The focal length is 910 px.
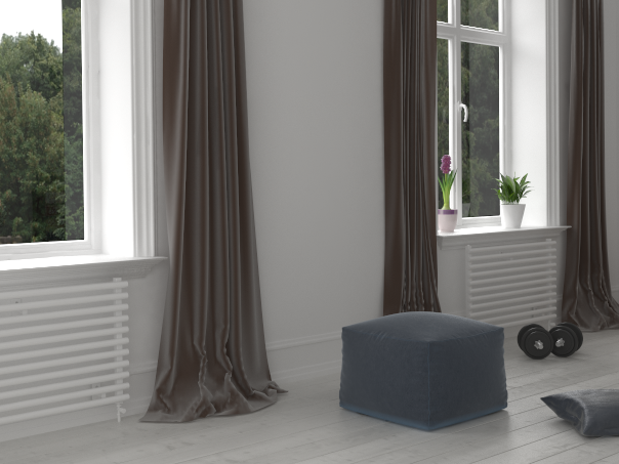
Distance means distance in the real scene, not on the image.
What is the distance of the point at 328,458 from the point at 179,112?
5.23 ft

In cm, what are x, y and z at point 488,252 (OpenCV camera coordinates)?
(110, 13, 563)

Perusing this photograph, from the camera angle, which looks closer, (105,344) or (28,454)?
(28,454)

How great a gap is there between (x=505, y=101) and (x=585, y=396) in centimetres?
298

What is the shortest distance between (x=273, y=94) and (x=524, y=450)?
2.05m

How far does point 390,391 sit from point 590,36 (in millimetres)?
3494

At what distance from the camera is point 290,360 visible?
4580 mm

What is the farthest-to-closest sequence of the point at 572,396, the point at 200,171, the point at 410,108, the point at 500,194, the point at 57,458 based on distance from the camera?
the point at 500,194
the point at 410,108
the point at 200,171
the point at 572,396
the point at 57,458

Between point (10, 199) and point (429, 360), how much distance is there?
6.30ft

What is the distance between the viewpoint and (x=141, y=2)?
3949 mm

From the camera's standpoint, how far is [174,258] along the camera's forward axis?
3.92 metres

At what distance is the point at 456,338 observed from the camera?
3.73 meters

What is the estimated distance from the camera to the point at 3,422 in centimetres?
349

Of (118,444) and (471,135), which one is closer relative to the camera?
(118,444)

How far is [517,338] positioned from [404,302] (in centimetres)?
109

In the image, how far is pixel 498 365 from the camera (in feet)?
12.7

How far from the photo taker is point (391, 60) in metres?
4.91

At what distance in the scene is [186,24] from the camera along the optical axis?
392cm

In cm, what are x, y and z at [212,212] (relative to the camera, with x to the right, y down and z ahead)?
(-44, -9, 409)

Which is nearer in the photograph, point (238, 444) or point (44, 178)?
point (238, 444)

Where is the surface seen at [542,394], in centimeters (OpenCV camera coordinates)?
(108, 75, 426)

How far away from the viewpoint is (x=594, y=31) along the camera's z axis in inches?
241

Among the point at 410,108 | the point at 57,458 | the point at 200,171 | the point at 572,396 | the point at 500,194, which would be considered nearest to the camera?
the point at 57,458
